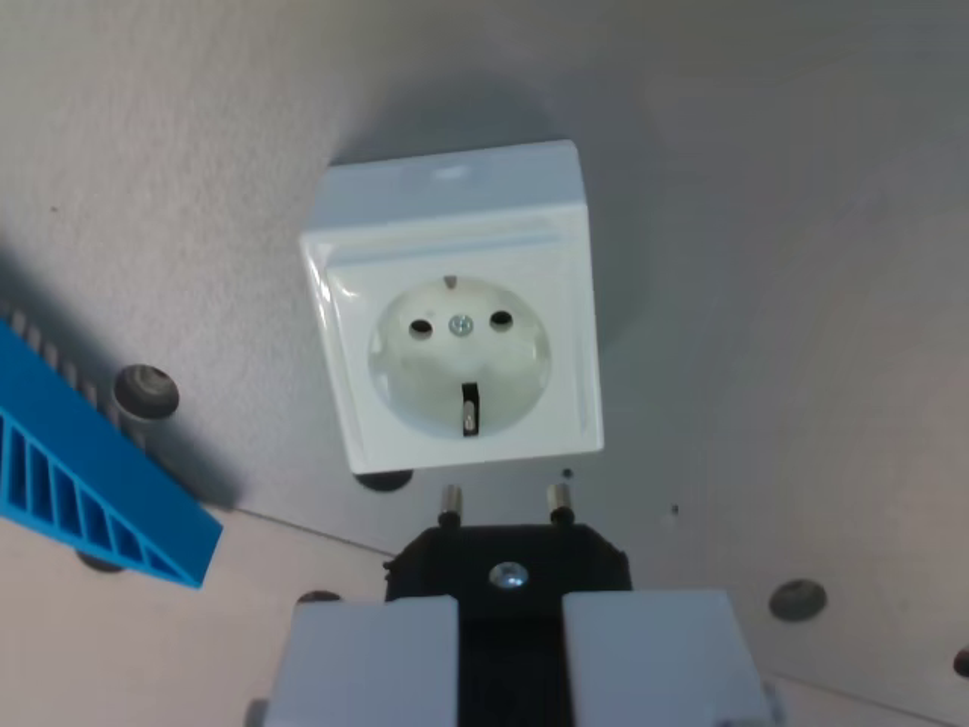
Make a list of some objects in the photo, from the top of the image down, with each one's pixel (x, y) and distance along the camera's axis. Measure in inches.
white power socket: [453, 294], 8.1 in
blue plastic part: [68, 476], 9.8 in

